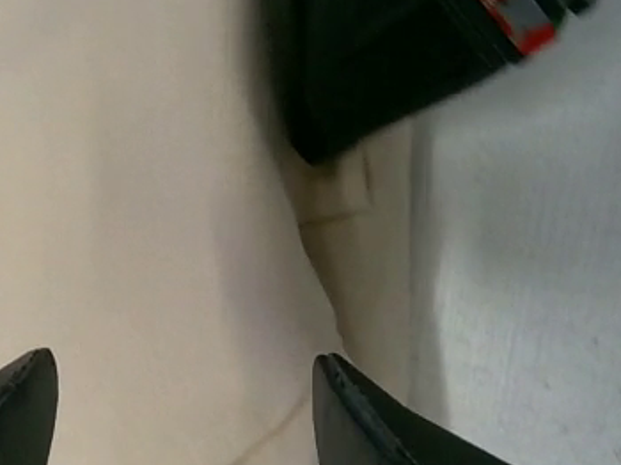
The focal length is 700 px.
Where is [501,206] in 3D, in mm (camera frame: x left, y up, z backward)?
(-69, 9, -269)

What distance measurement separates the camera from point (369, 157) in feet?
0.781

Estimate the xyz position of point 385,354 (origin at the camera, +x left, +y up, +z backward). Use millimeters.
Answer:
(-27, -45, -262)

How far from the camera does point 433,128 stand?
273mm

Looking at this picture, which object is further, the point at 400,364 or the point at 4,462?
the point at 400,364

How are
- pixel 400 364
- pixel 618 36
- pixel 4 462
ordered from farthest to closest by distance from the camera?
pixel 400 364 → pixel 618 36 → pixel 4 462

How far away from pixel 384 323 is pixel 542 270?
0.061m

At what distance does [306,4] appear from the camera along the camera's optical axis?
189mm

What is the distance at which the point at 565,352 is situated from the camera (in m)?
0.268

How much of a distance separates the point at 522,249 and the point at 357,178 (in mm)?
75

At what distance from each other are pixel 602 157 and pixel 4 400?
21.7cm

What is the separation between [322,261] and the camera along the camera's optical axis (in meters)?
0.245

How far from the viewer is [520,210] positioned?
26.7 centimetres

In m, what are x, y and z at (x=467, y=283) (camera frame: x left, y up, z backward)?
(-0.059, -0.020, -0.277)

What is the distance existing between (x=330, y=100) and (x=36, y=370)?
0.118 m

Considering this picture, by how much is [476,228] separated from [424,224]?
0.062 ft

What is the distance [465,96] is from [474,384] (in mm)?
110

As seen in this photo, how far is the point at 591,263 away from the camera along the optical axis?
262 mm

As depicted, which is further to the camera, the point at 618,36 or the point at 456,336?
the point at 456,336

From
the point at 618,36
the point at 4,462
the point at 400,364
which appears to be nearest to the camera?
the point at 4,462

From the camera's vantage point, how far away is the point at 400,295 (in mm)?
268

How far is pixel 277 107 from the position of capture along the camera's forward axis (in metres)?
0.221
